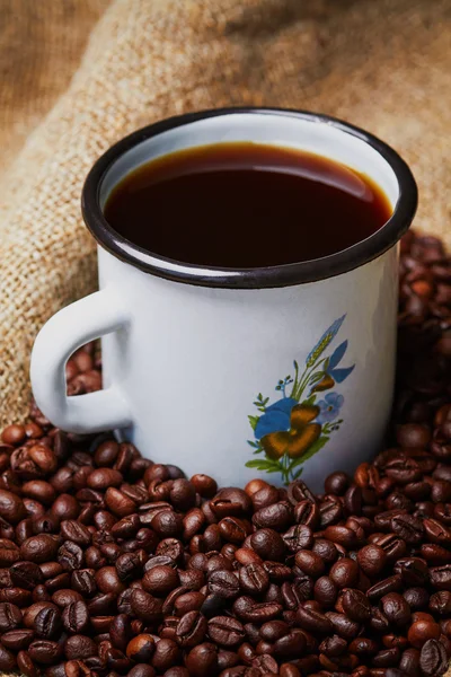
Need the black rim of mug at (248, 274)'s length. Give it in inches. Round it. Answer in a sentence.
The true length of the black rim of mug at (248, 274), not its pixel size, is 3 inches.

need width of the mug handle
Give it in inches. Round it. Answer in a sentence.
The true width of the mug handle is 1 inch.

